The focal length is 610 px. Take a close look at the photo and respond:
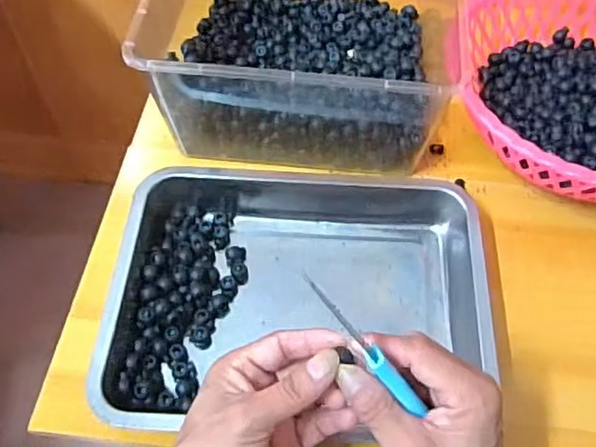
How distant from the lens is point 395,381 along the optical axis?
13.82 inches

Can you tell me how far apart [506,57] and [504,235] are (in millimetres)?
216

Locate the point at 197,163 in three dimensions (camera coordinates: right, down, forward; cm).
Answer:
(-10.0, -5.9, 61.1)

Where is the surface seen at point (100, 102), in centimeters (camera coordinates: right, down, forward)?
(-33.1, -20.3, 103.6)

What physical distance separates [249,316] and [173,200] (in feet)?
0.457

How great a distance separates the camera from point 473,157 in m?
0.648

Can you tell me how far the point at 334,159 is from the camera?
0.624m

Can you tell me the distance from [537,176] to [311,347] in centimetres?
30.1

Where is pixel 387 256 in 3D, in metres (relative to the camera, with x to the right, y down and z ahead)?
(0.085, 0.032, 0.580)

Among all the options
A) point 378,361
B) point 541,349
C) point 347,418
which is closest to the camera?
point 378,361

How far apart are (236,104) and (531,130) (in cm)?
29.0

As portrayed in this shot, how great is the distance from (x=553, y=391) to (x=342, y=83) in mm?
357

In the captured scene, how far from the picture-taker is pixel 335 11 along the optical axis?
28.46 inches

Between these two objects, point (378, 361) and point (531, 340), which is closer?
point (378, 361)

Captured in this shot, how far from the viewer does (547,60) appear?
0.673 m

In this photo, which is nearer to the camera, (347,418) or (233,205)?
(347,418)

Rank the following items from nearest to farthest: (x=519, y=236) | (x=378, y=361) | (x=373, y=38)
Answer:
(x=378, y=361)
(x=519, y=236)
(x=373, y=38)

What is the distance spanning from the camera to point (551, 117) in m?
0.605

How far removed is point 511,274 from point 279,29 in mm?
396

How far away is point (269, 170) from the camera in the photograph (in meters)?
0.634

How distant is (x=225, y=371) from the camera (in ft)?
1.248

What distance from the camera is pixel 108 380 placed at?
47.5 centimetres

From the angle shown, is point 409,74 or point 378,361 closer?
point 378,361
